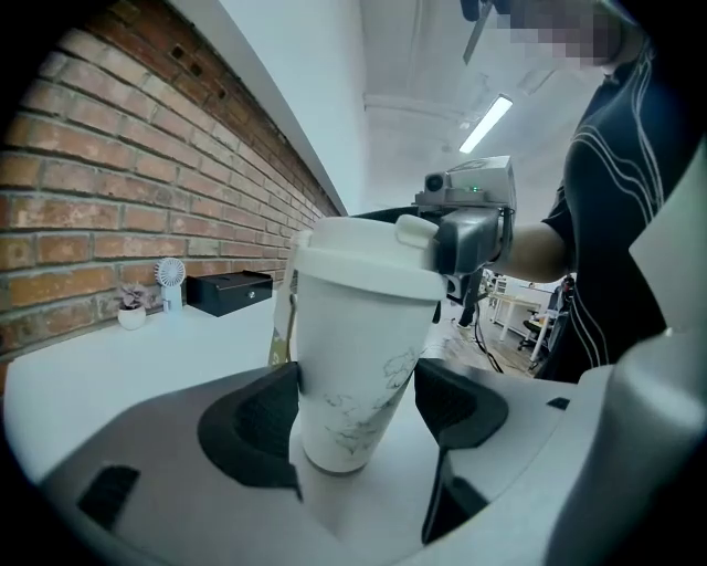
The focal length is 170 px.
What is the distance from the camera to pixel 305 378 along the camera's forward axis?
7.3cm

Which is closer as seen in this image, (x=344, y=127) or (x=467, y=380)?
(x=467, y=380)

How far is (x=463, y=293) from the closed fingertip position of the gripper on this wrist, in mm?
111

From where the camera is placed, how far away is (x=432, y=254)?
61 millimetres

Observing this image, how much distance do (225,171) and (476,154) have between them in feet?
11.796

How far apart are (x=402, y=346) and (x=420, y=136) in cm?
323.4

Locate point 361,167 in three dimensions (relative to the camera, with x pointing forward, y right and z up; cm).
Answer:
(208.3, 10.4, 161.4)

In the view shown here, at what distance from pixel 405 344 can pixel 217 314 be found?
446 mm

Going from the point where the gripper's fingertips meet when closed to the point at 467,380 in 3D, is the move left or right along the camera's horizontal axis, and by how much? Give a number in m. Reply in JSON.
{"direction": "right", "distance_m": 0.036}

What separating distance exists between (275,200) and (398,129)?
103.78 inches

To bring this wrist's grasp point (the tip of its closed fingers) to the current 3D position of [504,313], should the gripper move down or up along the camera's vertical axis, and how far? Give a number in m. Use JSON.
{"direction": "down", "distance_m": 0.652}

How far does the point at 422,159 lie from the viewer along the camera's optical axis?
2658 mm

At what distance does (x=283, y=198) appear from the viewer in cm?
74.5

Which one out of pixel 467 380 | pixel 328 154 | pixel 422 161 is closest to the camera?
pixel 467 380

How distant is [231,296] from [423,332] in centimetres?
46.0

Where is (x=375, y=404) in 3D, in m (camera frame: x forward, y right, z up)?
(0.066, 0.009, -0.056)

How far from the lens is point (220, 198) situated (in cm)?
39.6

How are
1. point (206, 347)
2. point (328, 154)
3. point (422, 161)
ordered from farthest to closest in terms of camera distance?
point (422, 161)
point (328, 154)
point (206, 347)

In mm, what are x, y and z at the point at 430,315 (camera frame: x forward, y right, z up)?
(64, 31, -14)

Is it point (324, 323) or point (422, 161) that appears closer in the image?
point (324, 323)

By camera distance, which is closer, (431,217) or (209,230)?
(431,217)

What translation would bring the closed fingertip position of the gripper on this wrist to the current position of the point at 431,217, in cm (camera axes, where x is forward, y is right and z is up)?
(3.5, 6.5, 11.5)

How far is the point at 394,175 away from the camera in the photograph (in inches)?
120.02

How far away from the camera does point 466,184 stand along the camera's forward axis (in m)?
0.126

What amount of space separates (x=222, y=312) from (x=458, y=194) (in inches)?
19.51

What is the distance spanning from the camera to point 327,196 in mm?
1381

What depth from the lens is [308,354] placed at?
6.8 cm
